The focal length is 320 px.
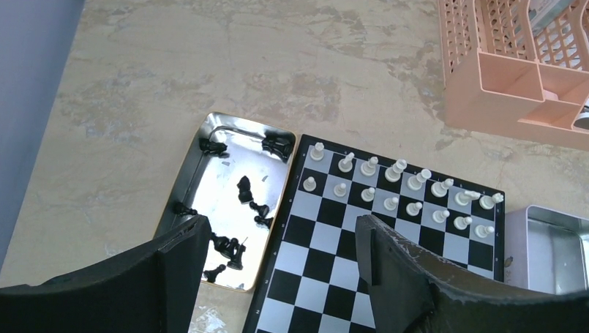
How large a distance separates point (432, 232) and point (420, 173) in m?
0.075

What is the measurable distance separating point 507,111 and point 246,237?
37.6cm

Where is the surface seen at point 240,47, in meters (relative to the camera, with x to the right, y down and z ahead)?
(-0.083, -0.183, 0.486)

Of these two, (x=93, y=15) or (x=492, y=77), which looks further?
(x=93, y=15)

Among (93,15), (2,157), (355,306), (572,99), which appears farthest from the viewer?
(93,15)

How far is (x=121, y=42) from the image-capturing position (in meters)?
0.474

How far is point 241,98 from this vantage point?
0.451 m

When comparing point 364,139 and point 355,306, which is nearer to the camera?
point 355,306

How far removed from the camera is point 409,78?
1.599 feet

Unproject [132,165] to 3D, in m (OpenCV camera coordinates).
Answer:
(-0.205, -0.002, 0.402)

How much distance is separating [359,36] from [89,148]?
42.8 cm

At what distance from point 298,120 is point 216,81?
0.432 ft

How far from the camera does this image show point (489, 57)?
0.405m

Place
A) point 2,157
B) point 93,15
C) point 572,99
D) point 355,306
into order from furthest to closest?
point 93,15 > point 572,99 > point 2,157 > point 355,306

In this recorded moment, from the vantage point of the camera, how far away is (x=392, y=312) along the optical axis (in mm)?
97

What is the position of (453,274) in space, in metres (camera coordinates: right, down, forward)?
(0.040, 0.028, 0.078)

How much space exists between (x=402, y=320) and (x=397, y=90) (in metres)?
0.438

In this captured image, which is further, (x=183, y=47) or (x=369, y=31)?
(x=369, y=31)

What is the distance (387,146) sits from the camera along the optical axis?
43.8cm

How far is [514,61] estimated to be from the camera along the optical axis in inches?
15.91

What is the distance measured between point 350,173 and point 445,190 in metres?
0.124

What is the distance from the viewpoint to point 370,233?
126 millimetres

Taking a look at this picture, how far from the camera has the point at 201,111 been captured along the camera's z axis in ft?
1.437
